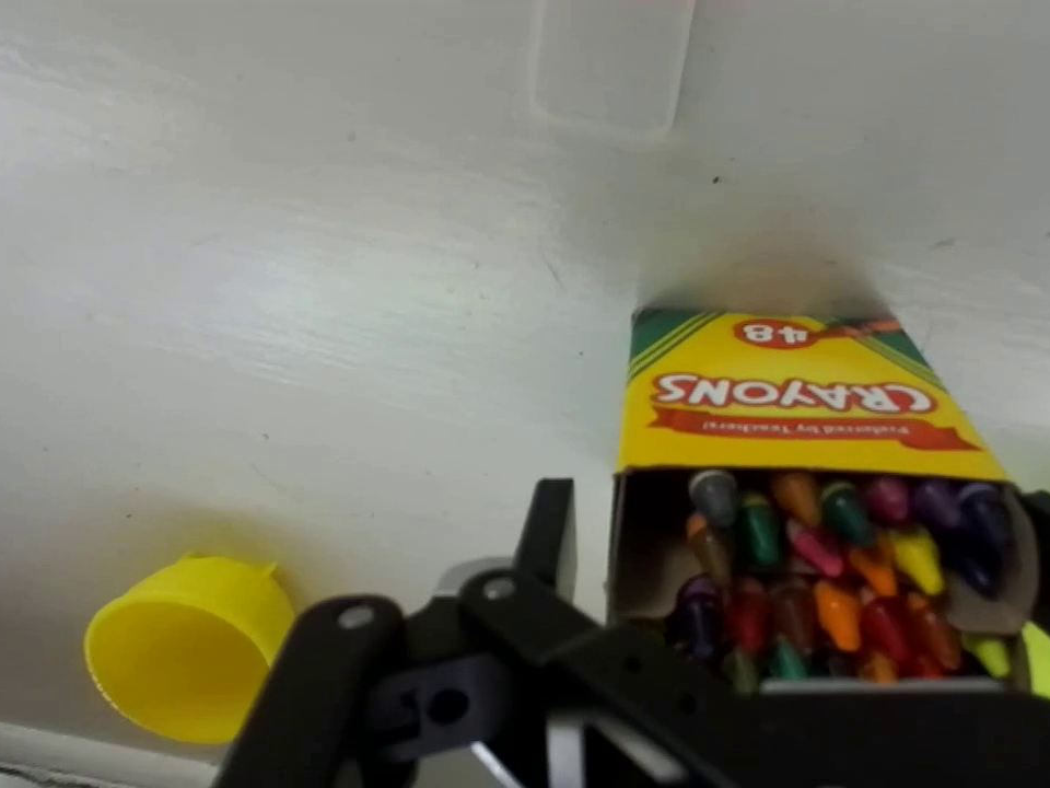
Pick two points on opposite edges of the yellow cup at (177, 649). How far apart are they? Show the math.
Physical size ≈ 5.7 cm
Edges: (140, 725), (224, 557)
Size in the image = √((224 - 140)² + (725 - 557)²) = 188 px
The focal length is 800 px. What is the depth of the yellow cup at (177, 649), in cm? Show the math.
Depth = focal length × physical size / size in the image = 800 × 5.7 / 188 = 24.3 cm
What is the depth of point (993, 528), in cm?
13.7
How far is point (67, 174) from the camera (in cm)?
21.1
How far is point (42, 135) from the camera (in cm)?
20.7
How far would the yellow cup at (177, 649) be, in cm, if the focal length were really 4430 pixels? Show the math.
Depth = focal length × physical size / size in the image = 4430 × 5.7 / 188 = 134.3 cm
